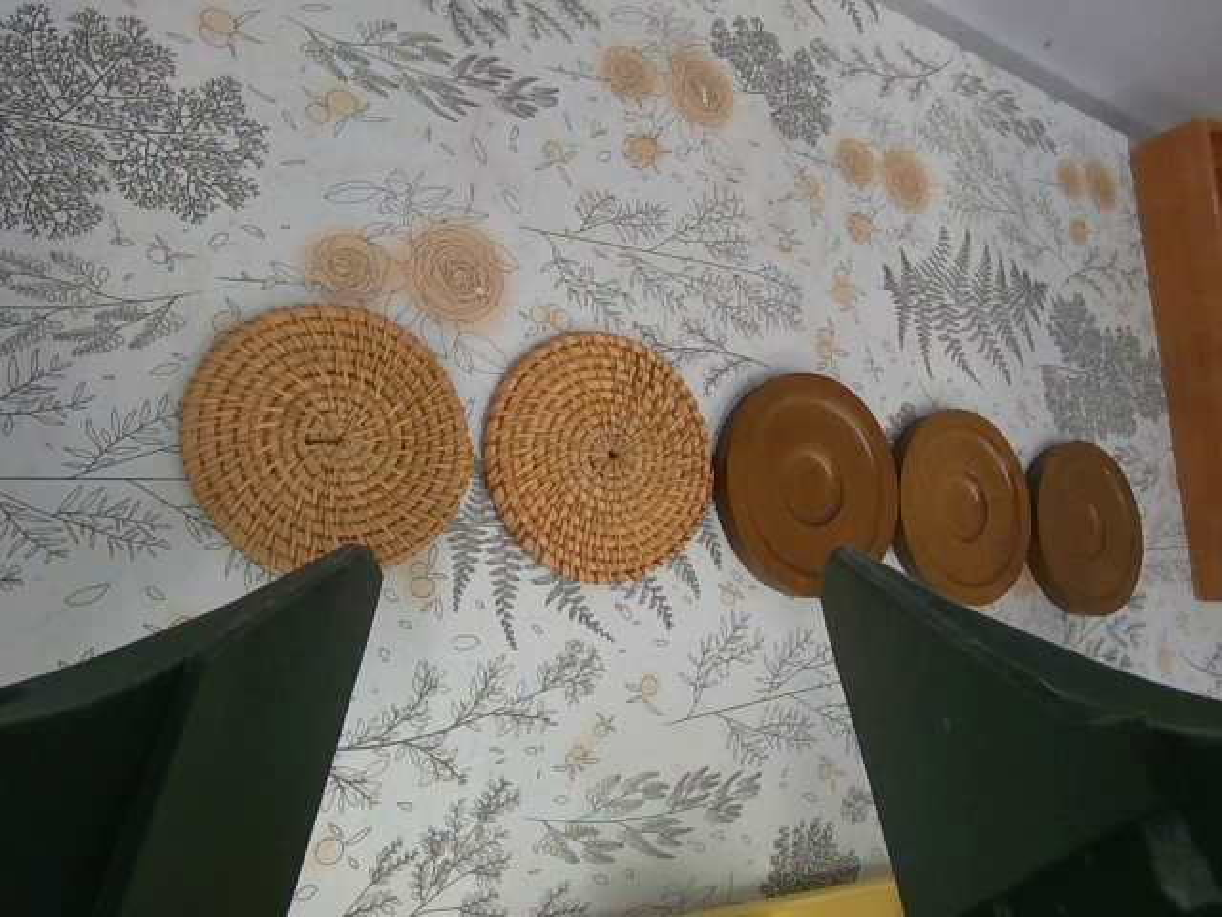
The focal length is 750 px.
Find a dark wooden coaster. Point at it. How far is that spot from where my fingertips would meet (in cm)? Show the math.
Where the fingertips would meet: at (596, 562), depth ≈ 14.9 cm
Dark wooden coaster: at (1083, 558), depth ≈ 45.4 cm
Ahead = object depth - fingertip depth = 45.4 - 14.9 = 30.5 cm
Right of the fingertips ≈ 29.3 cm
Down from the fingertips ≈ 3.7 cm
Total distance = √(ahead² + right² + down²) = √(30.5² + 29.3² + 3.7²) = 42.5 cm
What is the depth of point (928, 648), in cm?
10.1
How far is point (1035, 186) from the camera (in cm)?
50.1
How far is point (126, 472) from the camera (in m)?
0.24
